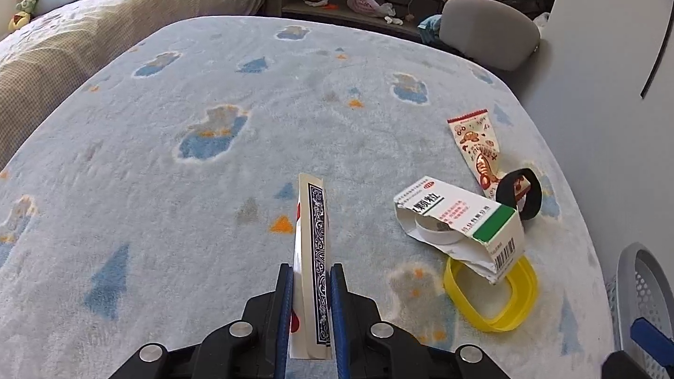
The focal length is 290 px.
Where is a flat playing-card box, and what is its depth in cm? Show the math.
Location: (312, 245)
Opposite edges: (293, 266), (327, 266)
Apparent size = 327 - 293 = 34 px
Real size ~ 1.5 cm
Distance = focal length * real size / apparent size = 290 * 1.5 / 34 = 12.8 cm
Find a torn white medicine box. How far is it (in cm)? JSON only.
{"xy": [463, 224], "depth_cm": 14.7}
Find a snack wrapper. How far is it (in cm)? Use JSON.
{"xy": [477, 151], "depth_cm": 23.6}
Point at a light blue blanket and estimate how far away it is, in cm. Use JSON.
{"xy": [167, 193], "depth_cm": 19.6}
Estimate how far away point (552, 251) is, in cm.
19.5
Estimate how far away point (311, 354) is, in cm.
10.2
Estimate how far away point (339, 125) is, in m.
0.265
